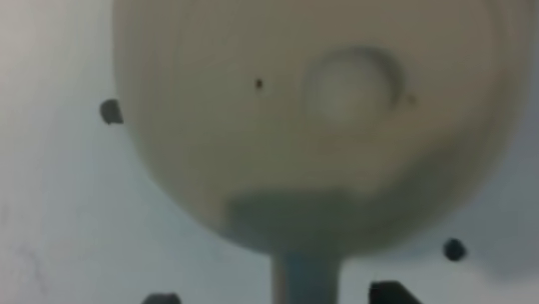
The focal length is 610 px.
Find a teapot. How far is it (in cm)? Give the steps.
Pixel: (320, 71)
Edge pixels: (134, 141), (507, 141)
Apparent span = 507 - 134 = 373 px
True span: about 10.7 cm
Depth = focal length * true span / apparent span = 610 * 10.7 / 373 = 17.5 cm
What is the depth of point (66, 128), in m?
0.176
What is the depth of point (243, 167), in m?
0.176
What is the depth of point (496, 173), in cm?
18.0
